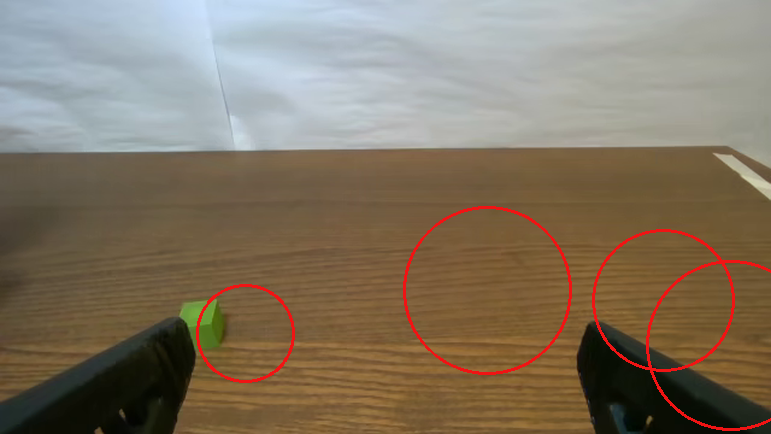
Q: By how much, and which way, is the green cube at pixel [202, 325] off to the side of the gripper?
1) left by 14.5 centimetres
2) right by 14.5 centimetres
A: 1
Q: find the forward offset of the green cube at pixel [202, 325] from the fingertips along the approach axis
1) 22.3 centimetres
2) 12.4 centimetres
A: 2
